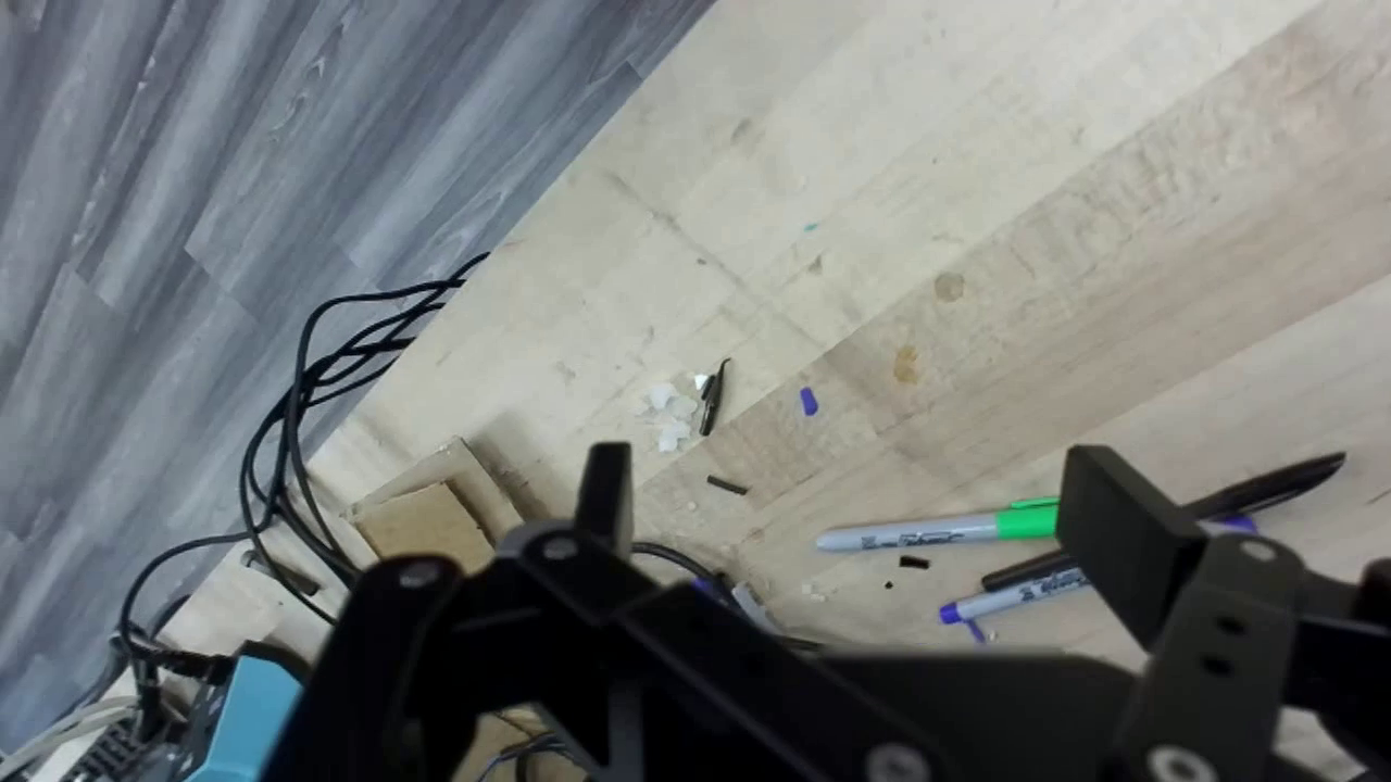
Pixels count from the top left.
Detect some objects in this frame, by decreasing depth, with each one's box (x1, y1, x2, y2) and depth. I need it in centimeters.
cardboard piece: [355, 483, 493, 573], 43.9 cm
cardboard piece: [344, 438, 523, 544], 43.3 cm
blue marker: [939, 567, 1090, 625], 38.1 cm
green marker: [816, 497, 1058, 551], 34.7 cm
black pen: [981, 452, 1346, 591], 31.4 cm

